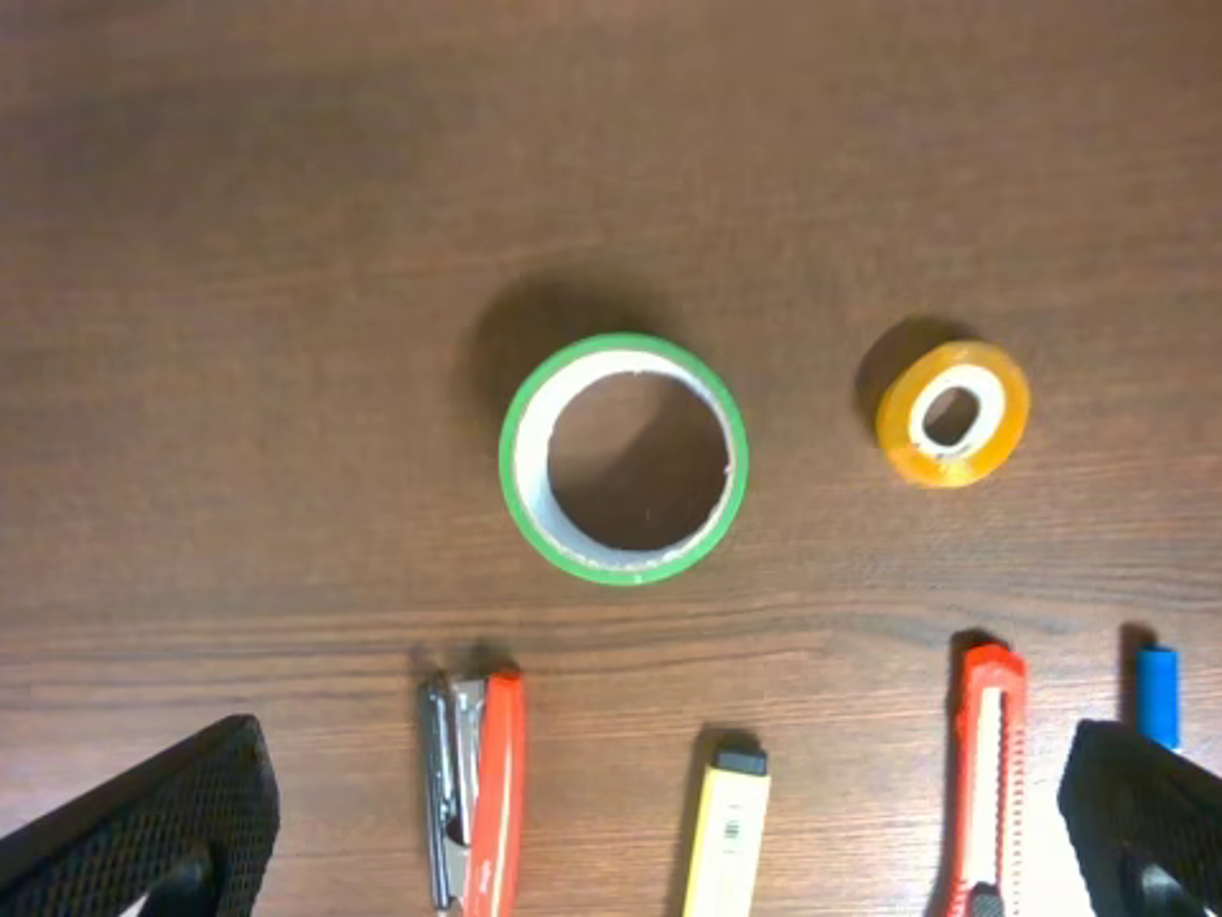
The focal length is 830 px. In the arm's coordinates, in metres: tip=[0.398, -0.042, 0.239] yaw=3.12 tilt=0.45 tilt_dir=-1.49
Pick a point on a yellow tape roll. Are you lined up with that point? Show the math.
Yellow tape roll: pixel (963, 368)
Going straight down, the gripper lands at: (706, 554)
Gap right in the image ~ 0.099 m
Gap up in the image ~ 0.075 m
Image right, in the arm's axes = (cos(yaw), sin(yaw)) = (cos(3.12), sin(3.12)) = (-1.000, 0.022)
Image up, in the arm's axes = (-sin(yaw), cos(yaw)) = (-0.022, -1.000)
Move = gap right * image right + gap up * image up = 0.099 * (-1.000, 0.022) + 0.075 * (-0.022, -1.000) = (-0.101, -0.073) m
New position = tip + move = (0.398, -0.042) + (-0.101, -0.073) = (0.297, -0.115) m
Distance to move = sqrt((-0.101)**2 + (-0.073)**2) = 0.125 m
Lined up (within 0.02 m)? 0.125 >= 0.02, so no
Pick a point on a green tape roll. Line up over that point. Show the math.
Green tape roll: pixel (612, 355)
Going straight down, the gripper lands at: (706, 554)
Gap right in the image ~ -0.035 m
Gap up in the image ~ 0.076 m
Image right, in the arm's axes = (cos(yaw), sin(yaw)) = (cos(3.12), sin(3.12)) = (-1.000, 0.022)
Image up, in the arm's axes = (-sin(yaw), cos(yaw)) = (-0.022, -1.000)
Move = gap right * image right + gap up * image up = -0.035 * (-1.000, 0.022) + 0.076 * (-0.022, -1.000) = (0.033, -0.077) m
New position = tip + move = (0.398, -0.042) + (0.033, -0.077) = (0.431, -0.119) m
Distance to move = sqrt(0.033**2 + (-0.077)**2) = 0.084 m
Lined up before moving (within 0.02 m)? 0.084 >= 0.02, so no
